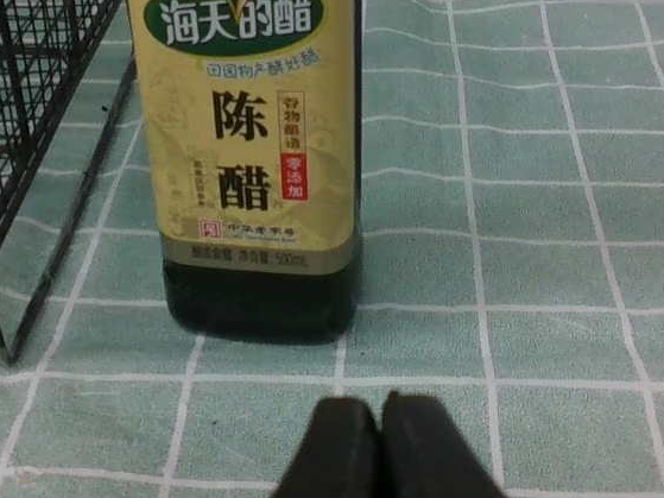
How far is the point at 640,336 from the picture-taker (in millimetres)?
367

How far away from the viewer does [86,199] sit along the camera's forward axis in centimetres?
43.9

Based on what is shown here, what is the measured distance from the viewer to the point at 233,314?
1.188 ft

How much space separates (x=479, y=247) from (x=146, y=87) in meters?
0.153

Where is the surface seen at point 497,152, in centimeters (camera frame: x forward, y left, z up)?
(46.3, -7.1, 4.2)

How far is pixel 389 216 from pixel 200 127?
0.416 ft

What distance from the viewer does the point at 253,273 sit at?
13.75 inches

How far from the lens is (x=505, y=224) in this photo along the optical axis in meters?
0.421

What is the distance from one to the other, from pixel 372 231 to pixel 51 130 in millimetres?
127

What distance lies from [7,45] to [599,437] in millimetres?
233

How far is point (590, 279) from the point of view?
1.286 ft

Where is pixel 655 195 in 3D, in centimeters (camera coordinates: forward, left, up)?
(43.5, -13.1, 2.2)

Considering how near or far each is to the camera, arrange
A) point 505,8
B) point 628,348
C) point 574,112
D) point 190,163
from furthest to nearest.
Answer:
point 505,8 → point 574,112 → point 628,348 → point 190,163

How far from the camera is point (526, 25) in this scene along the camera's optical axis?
1.825 ft

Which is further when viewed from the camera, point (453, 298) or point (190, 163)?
point (453, 298)

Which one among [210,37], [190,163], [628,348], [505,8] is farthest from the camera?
[505,8]

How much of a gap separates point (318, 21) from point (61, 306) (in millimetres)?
158

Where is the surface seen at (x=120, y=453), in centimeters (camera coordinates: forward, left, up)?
(33.1, 6.4, -6.2)

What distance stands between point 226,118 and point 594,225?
0.571 ft

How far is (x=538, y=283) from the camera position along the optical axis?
1.283 ft

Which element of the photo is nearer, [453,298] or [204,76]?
[204,76]

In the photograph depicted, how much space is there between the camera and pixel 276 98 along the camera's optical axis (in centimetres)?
30.6

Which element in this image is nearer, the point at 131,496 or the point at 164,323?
the point at 131,496
